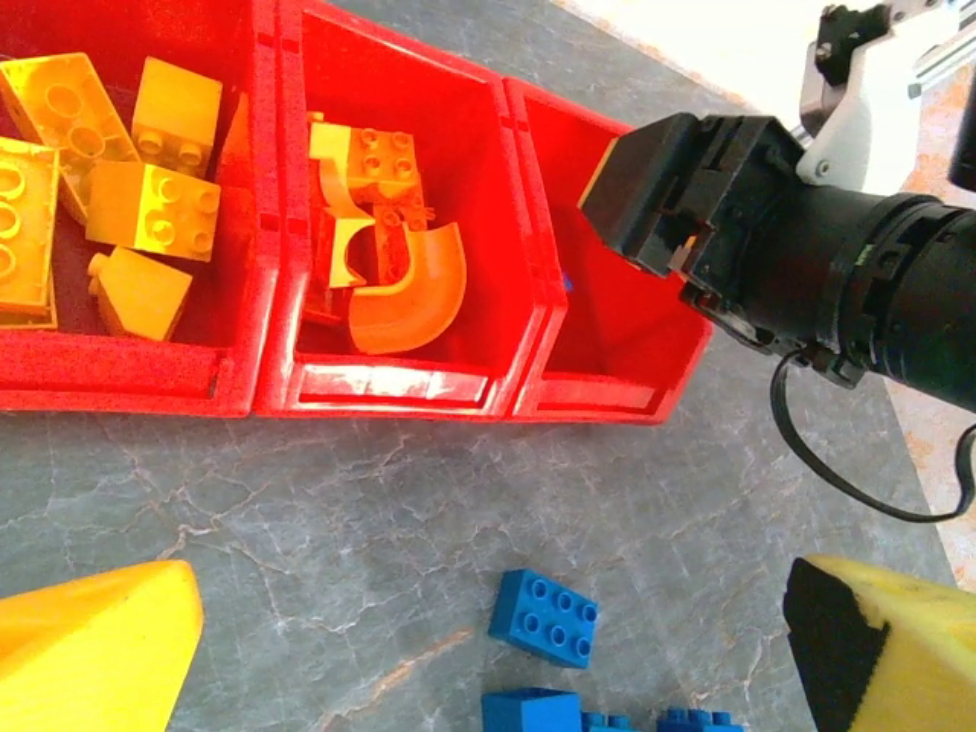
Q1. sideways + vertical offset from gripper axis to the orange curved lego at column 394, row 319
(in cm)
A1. 4.5 cm to the left; 3.1 cm down

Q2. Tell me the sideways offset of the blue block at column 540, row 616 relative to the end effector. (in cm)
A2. 2.5 cm to the right

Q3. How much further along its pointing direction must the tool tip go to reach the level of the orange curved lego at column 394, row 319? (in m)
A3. 0.196 m

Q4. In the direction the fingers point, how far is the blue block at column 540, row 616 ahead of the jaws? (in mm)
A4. 135 mm

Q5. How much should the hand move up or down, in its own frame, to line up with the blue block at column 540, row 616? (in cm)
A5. 15.8 cm down

